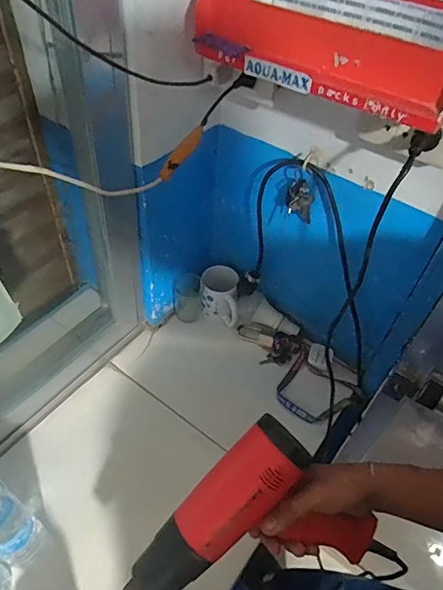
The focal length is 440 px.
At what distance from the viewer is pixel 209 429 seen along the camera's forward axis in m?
0.814

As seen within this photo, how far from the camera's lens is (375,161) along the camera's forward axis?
635 millimetres

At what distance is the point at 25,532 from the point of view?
573 millimetres

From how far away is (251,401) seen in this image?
34.07 inches

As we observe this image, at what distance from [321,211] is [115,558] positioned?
63.8cm

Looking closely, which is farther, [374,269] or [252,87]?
[374,269]

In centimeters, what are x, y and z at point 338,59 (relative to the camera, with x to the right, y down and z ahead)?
(12.7, -25.6, 47.5)

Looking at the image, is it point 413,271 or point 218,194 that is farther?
point 218,194

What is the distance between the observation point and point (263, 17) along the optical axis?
507mm

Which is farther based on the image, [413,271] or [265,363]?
[265,363]

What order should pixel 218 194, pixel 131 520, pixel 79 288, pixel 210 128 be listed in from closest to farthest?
pixel 131 520, pixel 210 128, pixel 218 194, pixel 79 288

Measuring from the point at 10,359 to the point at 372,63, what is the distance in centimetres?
79.0

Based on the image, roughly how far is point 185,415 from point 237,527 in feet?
1.288

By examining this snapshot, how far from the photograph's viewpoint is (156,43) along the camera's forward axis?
1.796 feet

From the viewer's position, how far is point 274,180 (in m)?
0.778

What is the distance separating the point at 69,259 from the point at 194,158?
0.389m

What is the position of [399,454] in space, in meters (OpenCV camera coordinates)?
(0.702, 0.631, 1.728)

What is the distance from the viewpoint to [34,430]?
785 millimetres

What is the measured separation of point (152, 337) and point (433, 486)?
613 millimetres

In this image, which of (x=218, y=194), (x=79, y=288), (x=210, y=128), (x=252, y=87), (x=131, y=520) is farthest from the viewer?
(x=79, y=288)

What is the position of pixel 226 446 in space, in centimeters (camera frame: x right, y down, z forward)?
(0.9, 27.2, 78.1)

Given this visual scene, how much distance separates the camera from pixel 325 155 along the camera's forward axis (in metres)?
0.684

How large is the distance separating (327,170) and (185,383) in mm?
482
